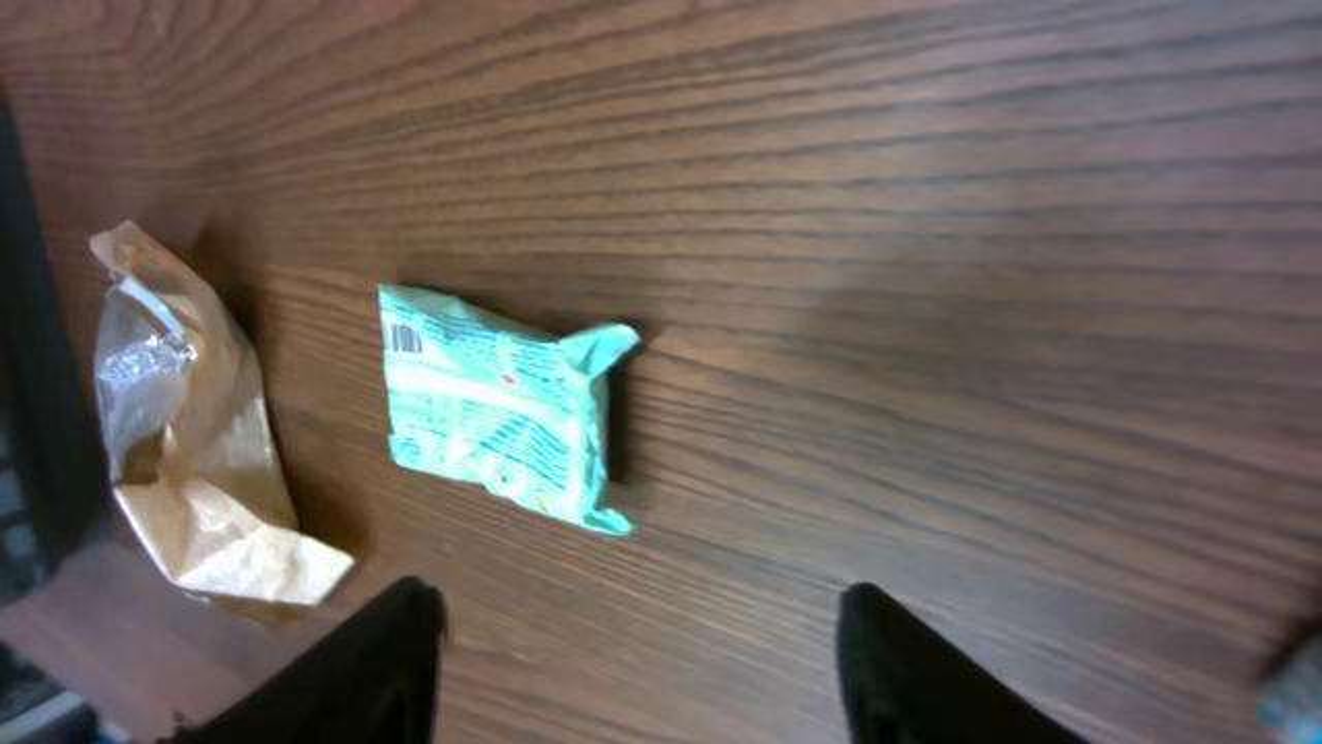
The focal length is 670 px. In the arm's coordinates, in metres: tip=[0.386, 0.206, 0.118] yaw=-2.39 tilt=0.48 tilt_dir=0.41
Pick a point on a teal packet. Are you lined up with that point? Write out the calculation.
Teal packet: pixel (492, 383)
Spot straight below the gripper: (841, 385)
Gap right in the picture ≈ -0.113 m
Gap up in the picture ≈ -0.008 m
Picture right, in the arm's axes = (cos(yaw), sin(yaw)) = (cos(-2.39), sin(-2.39)) = (-0.731, -0.683)
Picture up, in the arm's axes = (-sin(yaw), cos(yaw)) = (0.683, -0.731)
Move = gap right × picture right + gap up × picture up = -0.113 × (-0.731, -0.683) + (-0.008) × (0.683, -0.731) = (0.077, 0.083) m
Goal = tip + move = (0.386, 0.206) + (0.077, 0.083) = (0.463, 0.289) m
Length of the move = √(0.077² + 0.083²) = 0.113 m
Lined up (within 0.02 m)? 0.113 ≥ 0.02, so no
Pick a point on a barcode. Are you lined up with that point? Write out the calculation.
Barcode: pixel (401, 337)
Spot straight below the gripper: (841, 385)
Gap right in the picture ≈ -0.159 m
Gap up in the picture ≈ 0.003 m
Picture right, in the arm's axes = (cos(yaw), sin(yaw)) = (cos(-2.39), sin(-2.39)) = (-0.731, -0.683)
Picture up, in the arm's axes = (-sin(yaw), cos(yaw)) = (0.683, -0.731)
Move = gap right × picture right + gap up × picture up = -0.159 × (-0.731, -0.683) + 0.003 × (0.683, -0.731) = (0.118, 0.106) m
Goal = tip + move = (0.386, 0.206) + (0.118, 0.106) = (0.504, 0.312) m
Length of the move = √(0.118² + 0.106²) = 0.159 m
Lined up (within 0.02 m)? 0.159 ≥ 0.02, so no
